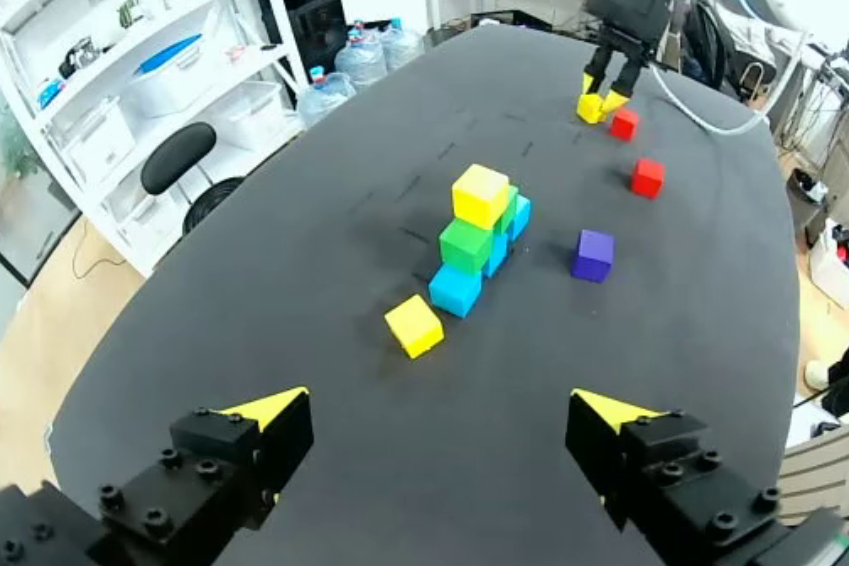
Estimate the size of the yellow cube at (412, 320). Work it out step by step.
Physical size ~ 3.7 cm
Opposite edges: (402, 305), (430, 347)
Apparent size = sqrt((430 - 402)**2 + (347 - 305)**2) = 50 px
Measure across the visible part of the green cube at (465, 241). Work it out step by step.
Physical size ~ 3.2 cm
Opposite edges: (456, 267), (472, 226)
Apparent size = sqrt((472 - 456)**2 + (267 - 226)**2) = 44 px
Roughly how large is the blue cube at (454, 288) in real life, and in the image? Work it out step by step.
Physical size ~ 3.6 cm
Opposite edges: (433, 279), (476, 299)
Apparent size = sqrt((476 - 433)**2 + (299 - 279)**2) = 47 px
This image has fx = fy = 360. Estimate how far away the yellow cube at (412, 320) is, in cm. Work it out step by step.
Depth = focal length * physical size / apparent size = 360 * 3.7 / 50 = 26.6 cm
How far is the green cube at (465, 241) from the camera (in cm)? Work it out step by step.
Depth = focal length * physical size / apparent size = 360 * 3.2 / 44 = 26.2 cm
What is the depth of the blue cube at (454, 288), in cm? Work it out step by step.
Depth = focal length * physical size / apparent size = 360 * 3.6 / 47 = 27.6 cm
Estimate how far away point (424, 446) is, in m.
0.225
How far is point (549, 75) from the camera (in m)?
0.523
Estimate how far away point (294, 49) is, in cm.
133.8
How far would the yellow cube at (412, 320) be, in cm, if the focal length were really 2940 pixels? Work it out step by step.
Depth = focal length * physical size / apparent size = 2940 * 3.7 / 50 = 217.6 cm
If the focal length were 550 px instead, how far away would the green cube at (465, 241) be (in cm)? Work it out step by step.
Depth = focal length * physical size / apparent size = 550 * 3.2 / 44 = 40.0 cm
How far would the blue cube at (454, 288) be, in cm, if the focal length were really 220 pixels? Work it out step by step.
Depth = focal length * physical size / apparent size = 220 * 3.6 / 47 = 16.9 cm
